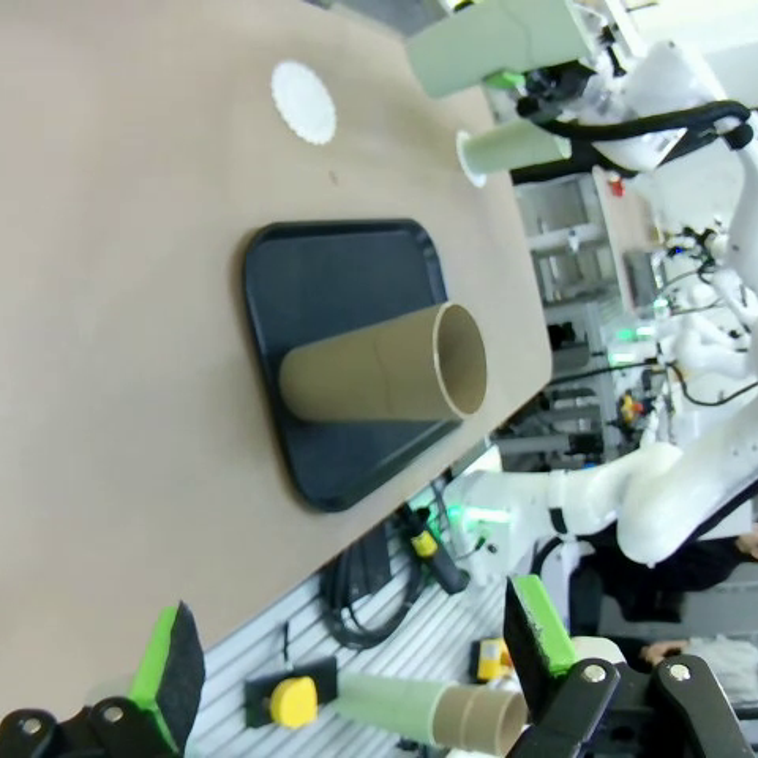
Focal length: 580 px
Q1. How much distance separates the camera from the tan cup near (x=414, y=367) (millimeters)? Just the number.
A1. 385

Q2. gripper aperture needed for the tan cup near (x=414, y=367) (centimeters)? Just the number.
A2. 7.1

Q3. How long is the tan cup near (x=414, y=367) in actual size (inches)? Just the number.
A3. 6.6

